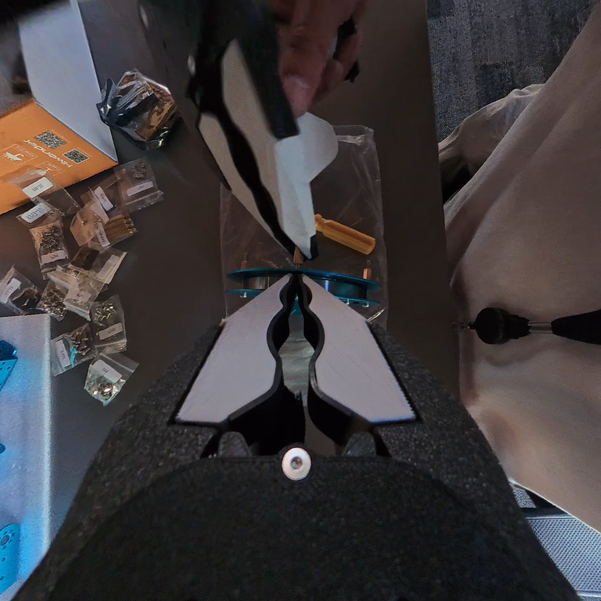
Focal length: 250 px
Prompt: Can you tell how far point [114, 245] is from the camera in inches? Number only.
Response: 11.5

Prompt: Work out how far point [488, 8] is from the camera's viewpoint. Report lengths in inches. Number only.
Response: 40.2

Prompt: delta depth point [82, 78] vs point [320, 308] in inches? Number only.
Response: 7.0

